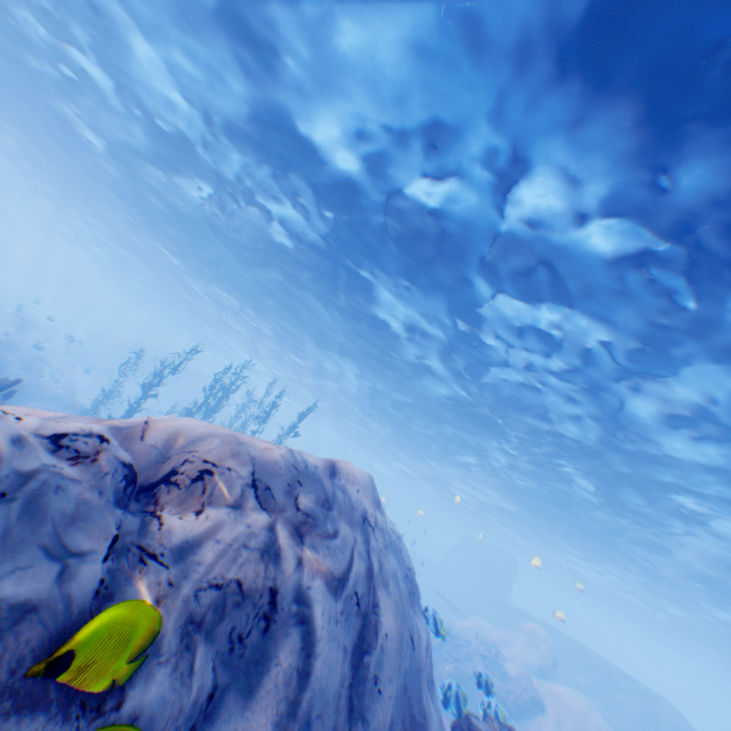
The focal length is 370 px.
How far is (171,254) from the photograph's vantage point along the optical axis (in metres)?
25.8

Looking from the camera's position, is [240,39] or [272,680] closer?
[272,680]

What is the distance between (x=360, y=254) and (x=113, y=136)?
13.2 metres

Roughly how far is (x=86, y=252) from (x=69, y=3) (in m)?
40.3

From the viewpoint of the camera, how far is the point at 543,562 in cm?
4397

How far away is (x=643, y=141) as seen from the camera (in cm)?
631

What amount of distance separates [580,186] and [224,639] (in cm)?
920

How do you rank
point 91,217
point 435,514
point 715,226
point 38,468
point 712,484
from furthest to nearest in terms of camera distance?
point 435,514 > point 91,217 > point 712,484 > point 715,226 > point 38,468

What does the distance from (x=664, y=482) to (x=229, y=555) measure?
58.8ft

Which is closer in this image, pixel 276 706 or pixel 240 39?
pixel 276 706

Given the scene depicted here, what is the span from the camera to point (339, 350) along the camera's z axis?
2295cm

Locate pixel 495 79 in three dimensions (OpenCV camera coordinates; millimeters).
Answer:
(2401, -5299, 6770)

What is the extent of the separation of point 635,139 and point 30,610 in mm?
9356

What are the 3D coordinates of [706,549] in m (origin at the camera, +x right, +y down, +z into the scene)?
(16.41, 8.88, 17.59)

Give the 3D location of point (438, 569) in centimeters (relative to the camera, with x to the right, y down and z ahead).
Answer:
(841, 2365, 4241)

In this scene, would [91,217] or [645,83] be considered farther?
[91,217]

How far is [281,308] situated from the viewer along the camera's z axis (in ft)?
74.4

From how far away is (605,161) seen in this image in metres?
6.86

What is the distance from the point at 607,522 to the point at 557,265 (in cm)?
1977

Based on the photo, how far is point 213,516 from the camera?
3.33m

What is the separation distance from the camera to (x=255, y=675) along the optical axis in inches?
111

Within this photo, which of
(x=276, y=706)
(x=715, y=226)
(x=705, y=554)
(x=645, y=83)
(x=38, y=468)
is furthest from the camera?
(x=705, y=554)

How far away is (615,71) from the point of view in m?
5.80
